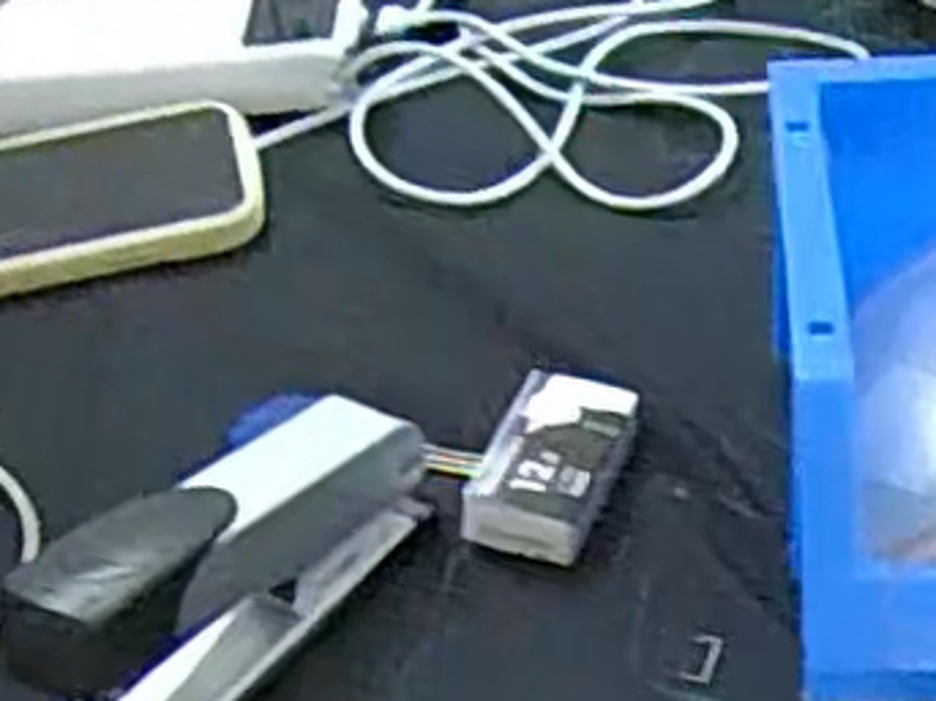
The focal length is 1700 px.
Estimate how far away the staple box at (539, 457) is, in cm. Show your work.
Opposite edges: (595, 379), (502, 553)
Physical size ≈ 5.2 cm
Size in the image = sqrt((595 - 502)^2 + (553 - 379)^2) = 197 px
Depth = focal length * physical size / size in the image = 1700 * 5.2 / 197 = 44.9 cm
